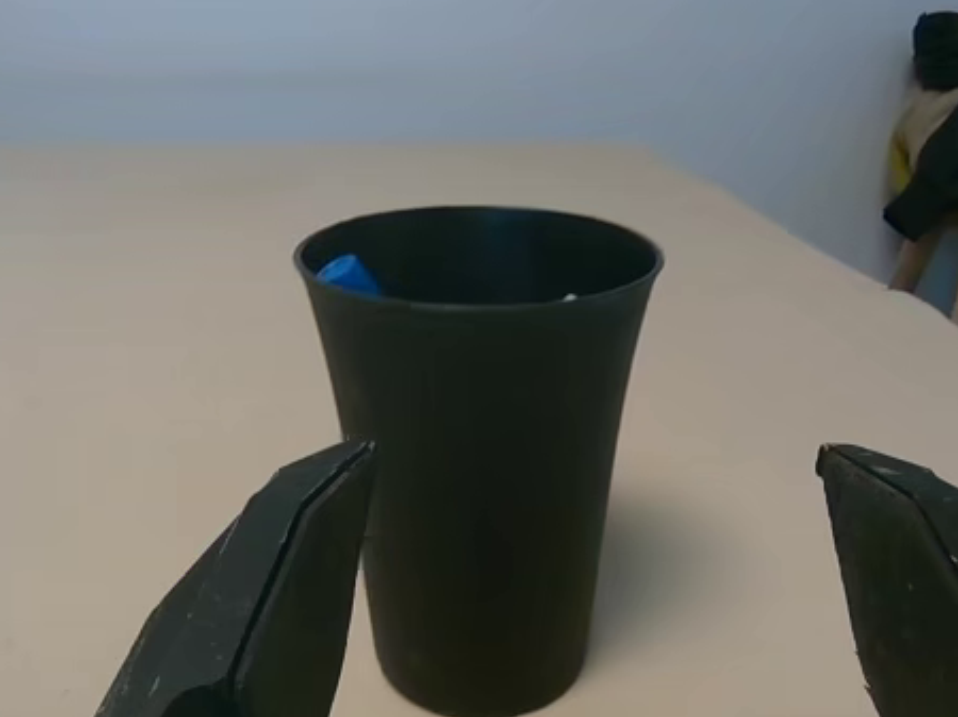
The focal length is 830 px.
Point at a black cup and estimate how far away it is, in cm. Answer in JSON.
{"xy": [482, 369], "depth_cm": 16.5}
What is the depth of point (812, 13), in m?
1.354
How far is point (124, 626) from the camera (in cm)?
24.4
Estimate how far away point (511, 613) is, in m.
0.201
